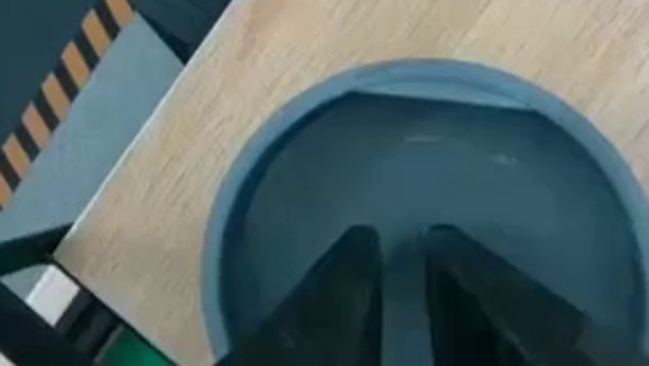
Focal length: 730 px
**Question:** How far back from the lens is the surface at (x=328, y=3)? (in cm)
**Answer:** I'd estimate 15.5 cm.

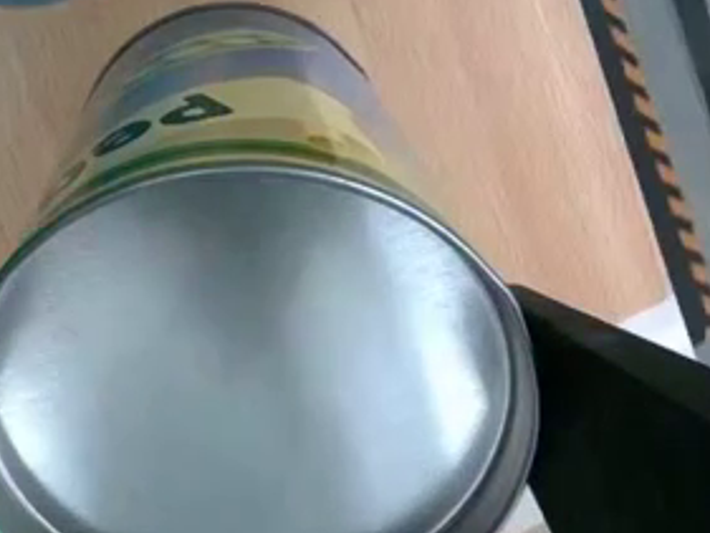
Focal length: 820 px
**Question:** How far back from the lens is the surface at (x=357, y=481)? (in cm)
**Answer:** I'd estimate 10.0 cm.

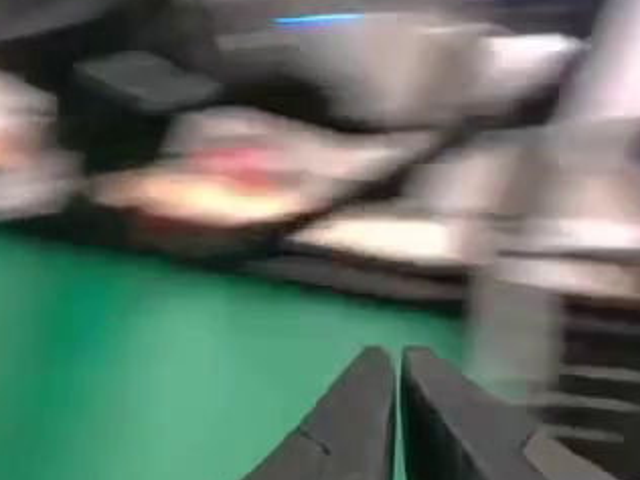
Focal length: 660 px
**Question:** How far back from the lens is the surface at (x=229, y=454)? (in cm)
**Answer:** I'd estimate 37.3 cm.

